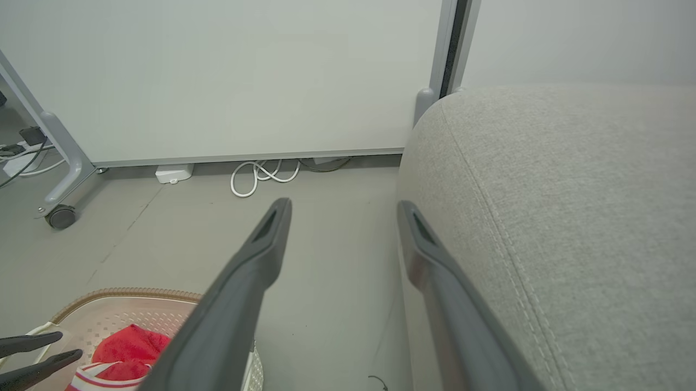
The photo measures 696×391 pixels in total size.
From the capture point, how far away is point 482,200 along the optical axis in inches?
8.39

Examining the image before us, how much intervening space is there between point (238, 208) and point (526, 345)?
66.6 centimetres

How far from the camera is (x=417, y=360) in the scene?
0.923ft

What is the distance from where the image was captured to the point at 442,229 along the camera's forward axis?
0.784ft

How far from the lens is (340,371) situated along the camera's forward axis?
41.2cm

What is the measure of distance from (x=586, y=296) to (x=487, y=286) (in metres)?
0.052

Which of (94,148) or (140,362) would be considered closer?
(140,362)

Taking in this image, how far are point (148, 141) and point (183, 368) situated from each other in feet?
2.717

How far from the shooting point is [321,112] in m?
0.647

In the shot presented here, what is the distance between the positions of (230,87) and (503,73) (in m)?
0.617

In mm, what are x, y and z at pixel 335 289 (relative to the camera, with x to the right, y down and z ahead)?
(-23, 181, 513)

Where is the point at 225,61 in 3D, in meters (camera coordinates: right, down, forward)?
(-0.263, -0.288, 0.561)

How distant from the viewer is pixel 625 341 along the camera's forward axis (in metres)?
0.119

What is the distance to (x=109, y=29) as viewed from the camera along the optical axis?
510mm

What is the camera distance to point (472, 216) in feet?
0.696

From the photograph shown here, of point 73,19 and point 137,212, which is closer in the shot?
point 73,19

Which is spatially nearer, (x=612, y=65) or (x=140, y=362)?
(x=140, y=362)

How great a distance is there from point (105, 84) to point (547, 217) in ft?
2.779

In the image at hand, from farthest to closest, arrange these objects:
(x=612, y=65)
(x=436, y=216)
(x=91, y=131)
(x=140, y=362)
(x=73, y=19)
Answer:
1. (x=91, y=131)
2. (x=612, y=65)
3. (x=73, y=19)
4. (x=140, y=362)
5. (x=436, y=216)

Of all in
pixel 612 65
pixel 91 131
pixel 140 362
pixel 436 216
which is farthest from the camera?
pixel 91 131

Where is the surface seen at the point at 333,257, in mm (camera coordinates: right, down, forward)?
(-32, 131, 568)

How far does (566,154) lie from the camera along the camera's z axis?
21.3cm

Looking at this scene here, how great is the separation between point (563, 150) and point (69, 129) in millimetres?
1020
